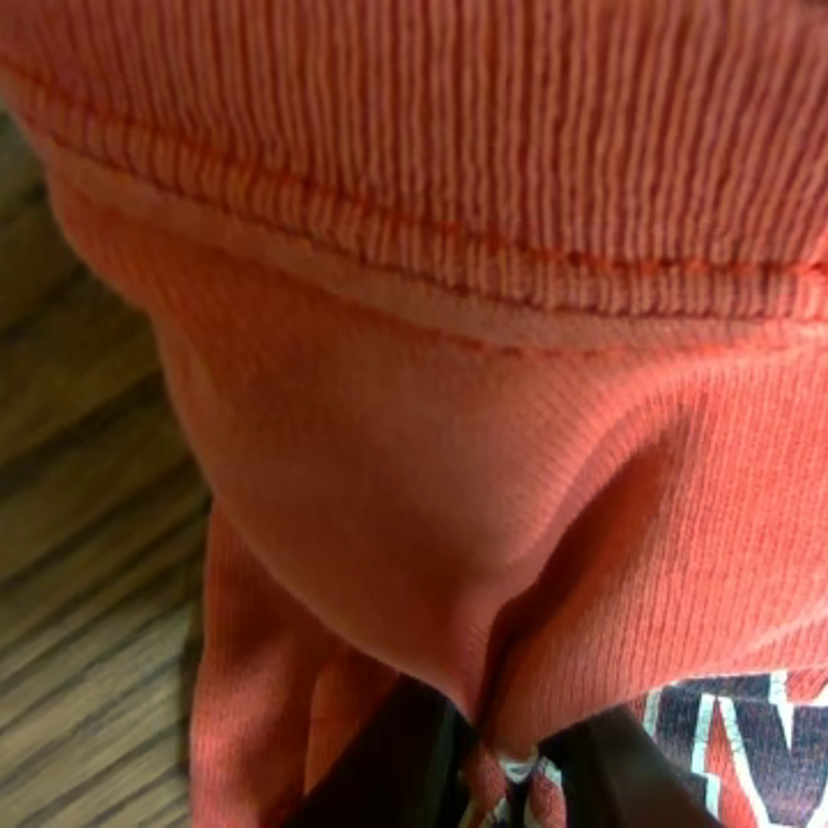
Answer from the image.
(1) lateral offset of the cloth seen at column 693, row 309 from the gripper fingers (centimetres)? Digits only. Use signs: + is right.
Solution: 1.6
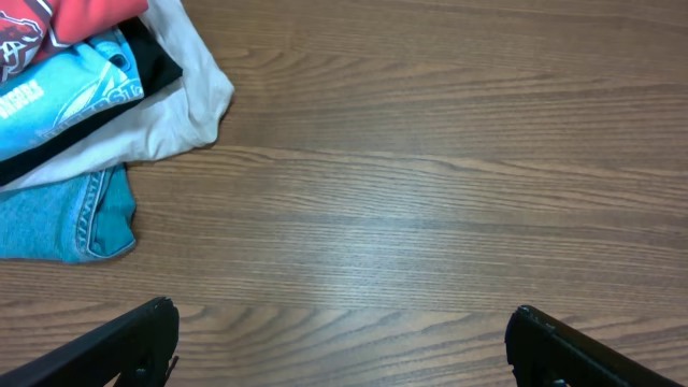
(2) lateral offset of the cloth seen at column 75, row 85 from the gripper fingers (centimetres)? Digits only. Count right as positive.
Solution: -19.8
